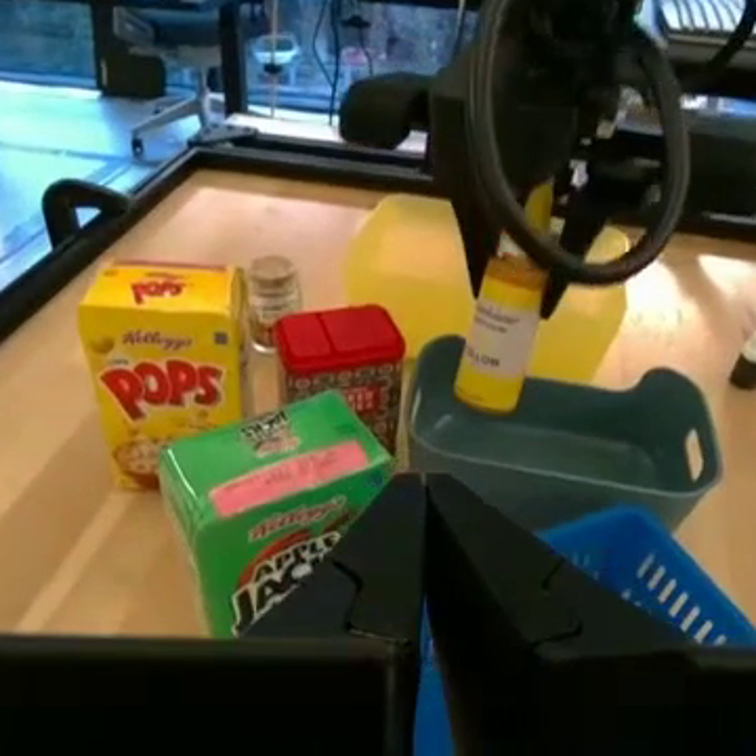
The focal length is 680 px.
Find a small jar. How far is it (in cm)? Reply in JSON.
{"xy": [271, 274], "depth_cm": 45.2}
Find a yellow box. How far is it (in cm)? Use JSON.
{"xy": [160, 311], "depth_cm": 30.3}
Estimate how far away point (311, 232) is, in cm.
62.8
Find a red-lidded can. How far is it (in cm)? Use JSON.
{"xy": [341, 345], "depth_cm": 35.4}
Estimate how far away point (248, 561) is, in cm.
23.7
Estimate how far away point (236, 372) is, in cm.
32.5
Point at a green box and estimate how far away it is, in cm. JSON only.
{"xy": [271, 481], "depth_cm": 22.2}
